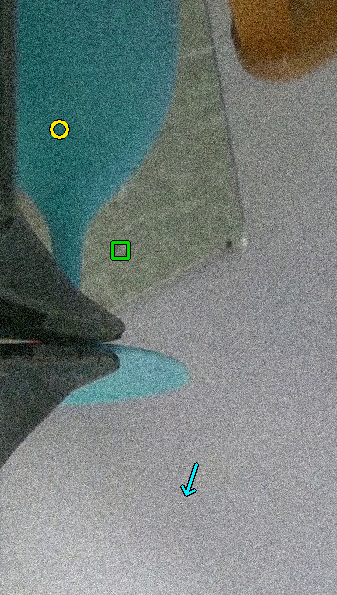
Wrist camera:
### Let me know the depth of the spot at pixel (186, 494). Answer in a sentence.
It's roughly 761 mm from the lens.

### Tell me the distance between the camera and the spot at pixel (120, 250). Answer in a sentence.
I'd estimate 763 mm.

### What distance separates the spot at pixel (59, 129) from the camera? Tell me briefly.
Maybe 179 mm.

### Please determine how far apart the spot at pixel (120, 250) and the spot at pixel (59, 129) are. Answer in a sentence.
They're about 585 mm apart.

